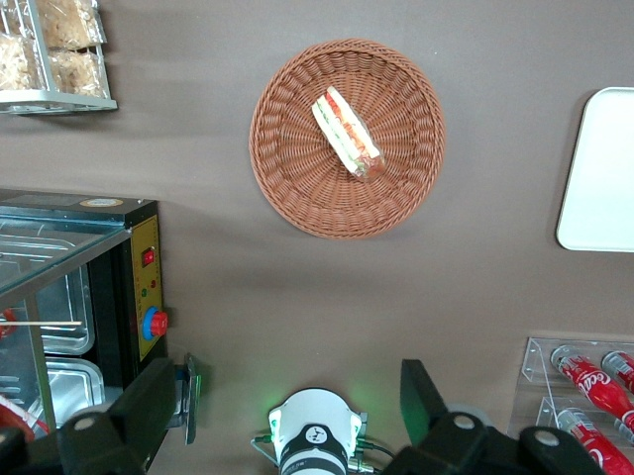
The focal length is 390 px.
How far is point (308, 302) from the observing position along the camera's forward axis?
71.7 cm

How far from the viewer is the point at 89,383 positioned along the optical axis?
0.633 meters

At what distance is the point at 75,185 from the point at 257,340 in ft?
1.395

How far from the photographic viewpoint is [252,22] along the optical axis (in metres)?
0.582

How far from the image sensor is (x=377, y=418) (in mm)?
789

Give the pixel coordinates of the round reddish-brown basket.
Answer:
(287, 168)

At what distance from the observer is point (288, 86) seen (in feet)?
1.888

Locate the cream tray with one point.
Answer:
[598,168]

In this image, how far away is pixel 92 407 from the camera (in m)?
0.645

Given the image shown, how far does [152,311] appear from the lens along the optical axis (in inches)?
25.65

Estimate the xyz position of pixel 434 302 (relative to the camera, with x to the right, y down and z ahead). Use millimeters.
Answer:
(212, 111, 711)

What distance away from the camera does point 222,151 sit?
63.9 cm

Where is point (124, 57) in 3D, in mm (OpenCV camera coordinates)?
(-307, -291, 600)

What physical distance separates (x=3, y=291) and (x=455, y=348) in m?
0.692

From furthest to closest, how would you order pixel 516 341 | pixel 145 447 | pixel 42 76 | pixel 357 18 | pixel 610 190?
1. pixel 516 341
2. pixel 610 190
3. pixel 357 18
4. pixel 42 76
5. pixel 145 447

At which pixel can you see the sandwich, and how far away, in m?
[346, 134], 0.531 m

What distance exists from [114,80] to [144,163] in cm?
13.5

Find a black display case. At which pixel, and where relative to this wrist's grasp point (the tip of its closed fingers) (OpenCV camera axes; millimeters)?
[70, 287], offset (-373, 17, 427)

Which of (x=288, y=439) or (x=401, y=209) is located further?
(x=288, y=439)

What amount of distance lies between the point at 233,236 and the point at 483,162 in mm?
445

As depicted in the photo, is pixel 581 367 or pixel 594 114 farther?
pixel 581 367
